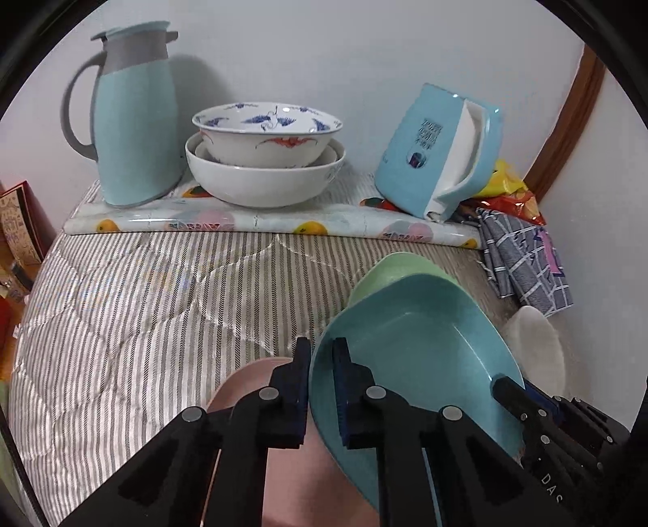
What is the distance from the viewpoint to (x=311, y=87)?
0.296 meters

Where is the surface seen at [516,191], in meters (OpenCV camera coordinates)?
(0.391, -0.180, 0.356)

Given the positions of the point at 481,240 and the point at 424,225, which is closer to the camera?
the point at 424,225

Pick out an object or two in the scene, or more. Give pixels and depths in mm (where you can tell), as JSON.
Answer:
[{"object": "blue thermos jug", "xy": [134, 121], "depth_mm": 172}, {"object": "pink plate", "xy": [251, 384]}, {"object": "back stand stacked white bowls", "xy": [263, 149], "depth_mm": 207}, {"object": "rolled patterned mat", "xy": [267, 223], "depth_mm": 256}]

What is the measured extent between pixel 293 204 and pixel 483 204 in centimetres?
36.2

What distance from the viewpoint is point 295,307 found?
0.224 m

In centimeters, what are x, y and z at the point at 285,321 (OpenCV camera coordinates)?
(-3.0, 3.5, 21.3)

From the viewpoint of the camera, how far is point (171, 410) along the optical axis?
145mm

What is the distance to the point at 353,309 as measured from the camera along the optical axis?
0.130 meters

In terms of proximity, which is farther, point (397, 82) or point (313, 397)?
point (397, 82)

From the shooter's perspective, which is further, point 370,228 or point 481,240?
point 481,240

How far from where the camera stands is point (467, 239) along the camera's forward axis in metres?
0.321

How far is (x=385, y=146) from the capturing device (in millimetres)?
394

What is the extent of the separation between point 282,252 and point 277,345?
10.1cm

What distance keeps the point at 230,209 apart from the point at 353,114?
26.6 cm

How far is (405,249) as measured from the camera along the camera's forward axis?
30.5 cm

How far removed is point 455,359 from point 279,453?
14.1 centimetres

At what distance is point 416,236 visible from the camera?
0.300 meters
